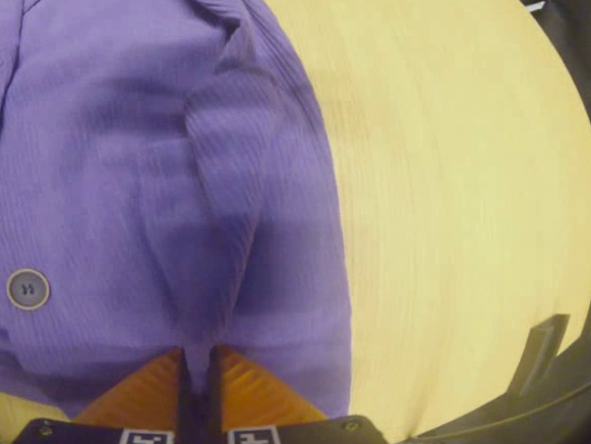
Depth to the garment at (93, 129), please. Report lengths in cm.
approx. 11.8cm
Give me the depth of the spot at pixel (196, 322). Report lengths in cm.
approx. 12.7cm
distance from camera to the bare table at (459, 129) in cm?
approx. 18.4cm
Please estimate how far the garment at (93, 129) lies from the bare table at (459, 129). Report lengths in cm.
approx. 20.7cm
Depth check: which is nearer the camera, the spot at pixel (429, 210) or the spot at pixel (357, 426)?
the spot at pixel (357, 426)
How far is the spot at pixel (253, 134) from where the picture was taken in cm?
approx. 12.9cm
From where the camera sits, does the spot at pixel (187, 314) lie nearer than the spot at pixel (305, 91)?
yes
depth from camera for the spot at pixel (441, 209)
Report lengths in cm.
approx. 17.1cm
